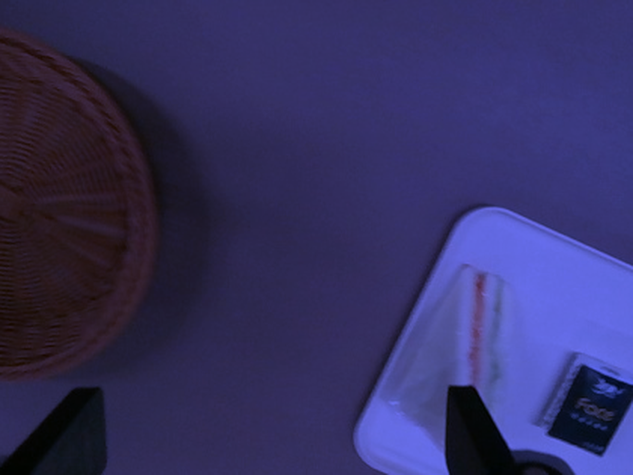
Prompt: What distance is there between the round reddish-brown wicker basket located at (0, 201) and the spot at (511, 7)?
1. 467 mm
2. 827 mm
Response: 1

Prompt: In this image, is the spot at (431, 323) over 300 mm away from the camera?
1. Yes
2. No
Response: 1

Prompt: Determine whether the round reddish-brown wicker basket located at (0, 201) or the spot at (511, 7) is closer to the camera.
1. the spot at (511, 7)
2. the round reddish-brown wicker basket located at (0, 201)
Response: 1

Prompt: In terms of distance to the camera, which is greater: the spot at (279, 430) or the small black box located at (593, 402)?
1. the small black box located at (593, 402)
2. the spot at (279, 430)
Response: 2

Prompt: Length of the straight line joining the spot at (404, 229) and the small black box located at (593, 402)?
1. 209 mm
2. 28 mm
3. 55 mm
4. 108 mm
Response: 1

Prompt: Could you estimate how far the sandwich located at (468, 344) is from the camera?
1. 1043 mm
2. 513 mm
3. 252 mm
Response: 2

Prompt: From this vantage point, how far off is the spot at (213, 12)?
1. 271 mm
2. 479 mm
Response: 2

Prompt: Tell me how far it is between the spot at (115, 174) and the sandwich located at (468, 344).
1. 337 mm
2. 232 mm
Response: 1

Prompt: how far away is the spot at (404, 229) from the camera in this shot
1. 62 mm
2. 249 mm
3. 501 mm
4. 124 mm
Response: 3

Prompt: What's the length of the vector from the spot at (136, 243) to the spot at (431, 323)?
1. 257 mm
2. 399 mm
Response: 1

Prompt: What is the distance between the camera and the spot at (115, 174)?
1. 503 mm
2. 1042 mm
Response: 1

